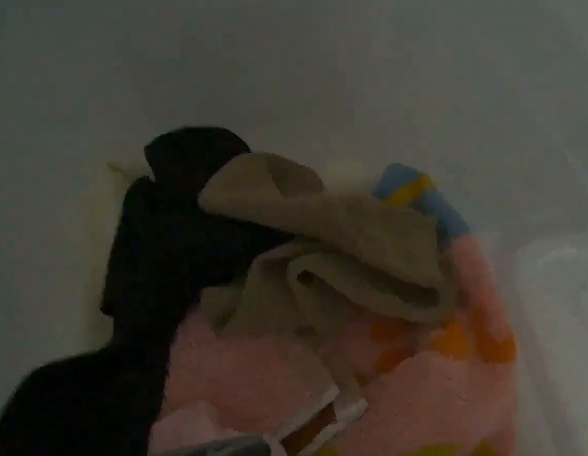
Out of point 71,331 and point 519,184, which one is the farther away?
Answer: Farther: point 519,184
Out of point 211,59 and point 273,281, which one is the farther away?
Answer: Farther: point 211,59
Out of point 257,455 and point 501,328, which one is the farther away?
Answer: Farther: point 501,328
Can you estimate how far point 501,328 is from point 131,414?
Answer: My estimate is 19.3cm.
